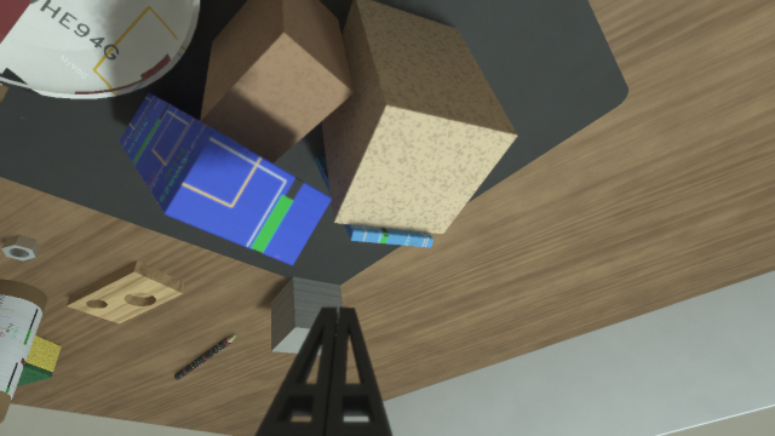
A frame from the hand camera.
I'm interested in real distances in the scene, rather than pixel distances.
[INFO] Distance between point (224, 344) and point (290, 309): 15cm
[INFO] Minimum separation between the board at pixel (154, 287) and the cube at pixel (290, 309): 10cm
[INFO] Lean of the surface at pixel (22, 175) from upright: 90°
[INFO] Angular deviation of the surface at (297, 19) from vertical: 0°
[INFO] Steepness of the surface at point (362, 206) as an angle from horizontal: 0°
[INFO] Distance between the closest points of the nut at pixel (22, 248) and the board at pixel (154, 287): 6cm
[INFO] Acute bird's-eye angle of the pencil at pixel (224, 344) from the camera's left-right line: 43°
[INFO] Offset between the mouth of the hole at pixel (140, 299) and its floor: 1cm
